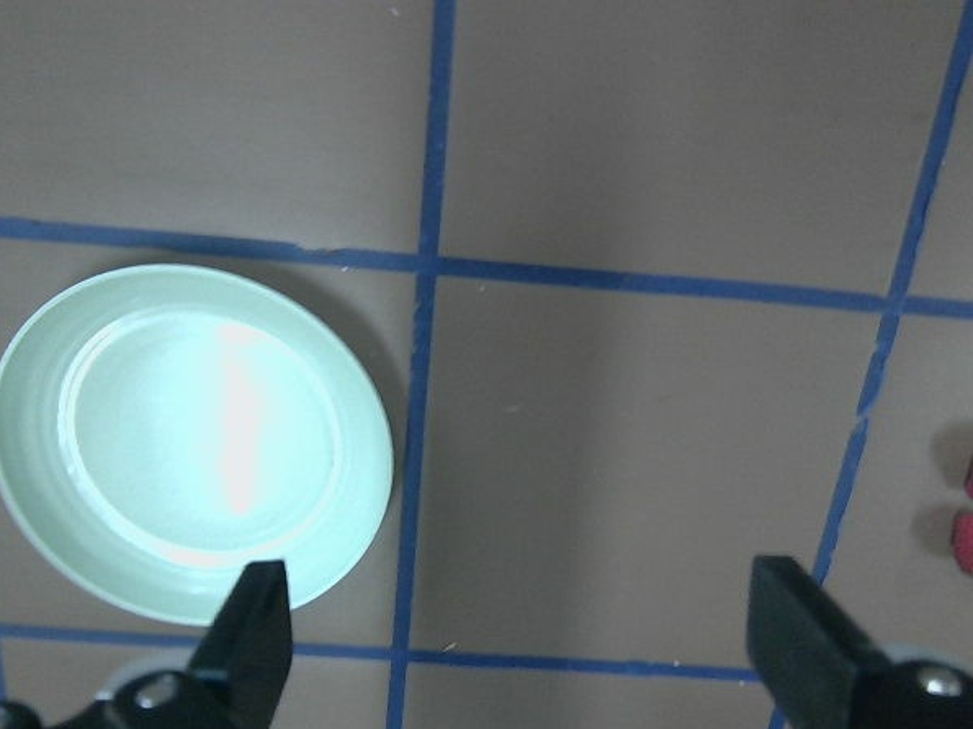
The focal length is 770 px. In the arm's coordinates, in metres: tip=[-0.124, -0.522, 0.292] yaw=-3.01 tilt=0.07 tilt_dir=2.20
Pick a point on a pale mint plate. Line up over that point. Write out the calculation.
Pale mint plate: at (185, 429)
Where the gripper would land: (479, 341)
Error right in the image ≈ -0.153 m
Error up in the image ≈ -0.042 m
Image right, in the arm's axes = (cos(yaw), sin(yaw)) = (cos(-3.01), sin(-3.01)) = (-0.991, -0.131)
Image up, in the arm's axes = (-sin(yaw), cos(yaw)) = (0.131, -0.991)
Move = error right × image right + error up × image up = -0.153 × (-0.991, -0.131) + (-0.042) × (0.131, -0.991) = (0.146, 0.062) m
Goal = tip + move = (-0.124, -0.522) + (0.146, 0.062) = (0.022, -0.460) m
Length of the move = √(0.146² + 0.062²) = 0.159 m
Lined up before moving (within 0.02 m)? 0.159 ≥ 0.02, so no
